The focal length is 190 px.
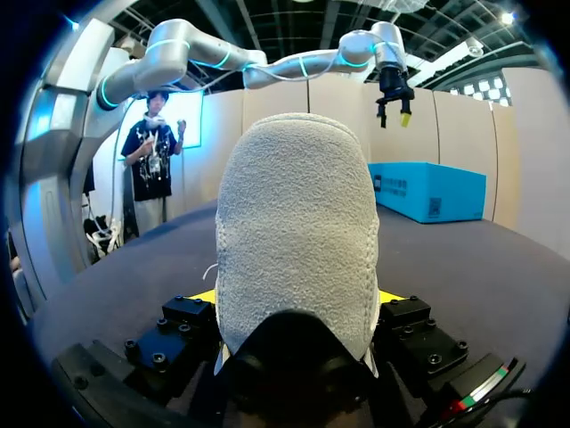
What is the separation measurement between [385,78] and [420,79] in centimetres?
559.7

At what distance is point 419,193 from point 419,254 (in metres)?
0.209

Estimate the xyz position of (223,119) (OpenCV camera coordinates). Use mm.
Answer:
(-794, -1060, 1689)

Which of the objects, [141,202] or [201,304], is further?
[141,202]

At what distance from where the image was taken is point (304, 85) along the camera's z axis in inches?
55.54

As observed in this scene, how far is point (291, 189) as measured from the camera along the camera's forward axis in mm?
70

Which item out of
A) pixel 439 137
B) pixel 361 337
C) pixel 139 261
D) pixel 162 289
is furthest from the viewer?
pixel 439 137

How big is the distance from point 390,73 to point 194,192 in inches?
74.76

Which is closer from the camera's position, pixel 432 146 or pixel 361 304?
pixel 361 304

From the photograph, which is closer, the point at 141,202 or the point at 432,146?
the point at 141,202

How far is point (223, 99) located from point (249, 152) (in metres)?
2.178

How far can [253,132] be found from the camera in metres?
0.076

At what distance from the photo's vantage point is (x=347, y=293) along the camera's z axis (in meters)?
0.065

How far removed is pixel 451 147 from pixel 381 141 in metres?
0.839

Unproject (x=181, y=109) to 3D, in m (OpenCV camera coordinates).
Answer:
(-1.222, -1.157, 1.441)

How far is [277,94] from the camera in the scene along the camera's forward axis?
1531 mm

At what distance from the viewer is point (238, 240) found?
0.230 ft

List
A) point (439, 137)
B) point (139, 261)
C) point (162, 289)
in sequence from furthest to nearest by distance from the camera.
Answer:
point (439, 137), point (139, 261), point (162, 289)

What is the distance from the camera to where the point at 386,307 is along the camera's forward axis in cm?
7.8

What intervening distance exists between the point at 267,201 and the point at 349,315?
0.054 meters

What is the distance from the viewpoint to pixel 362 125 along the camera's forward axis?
1.599 m

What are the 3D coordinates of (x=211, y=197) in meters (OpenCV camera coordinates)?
(-0.906, -0.230, 1.823)

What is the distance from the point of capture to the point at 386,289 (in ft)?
0.536
